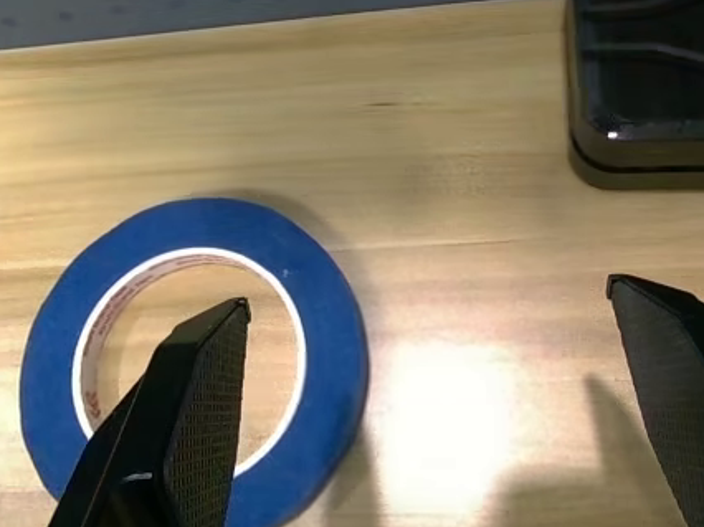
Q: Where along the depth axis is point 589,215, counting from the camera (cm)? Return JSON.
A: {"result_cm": 20.8}
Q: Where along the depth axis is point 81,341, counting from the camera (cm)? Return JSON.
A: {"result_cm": 21.7}
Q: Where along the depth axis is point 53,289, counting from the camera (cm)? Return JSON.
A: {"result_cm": 22.7}
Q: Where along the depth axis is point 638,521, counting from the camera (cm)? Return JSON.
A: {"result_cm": 17.5}
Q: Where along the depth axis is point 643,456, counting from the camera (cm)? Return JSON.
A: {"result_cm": 18.0}
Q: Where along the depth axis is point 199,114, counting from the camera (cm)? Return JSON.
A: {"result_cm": 25.5}
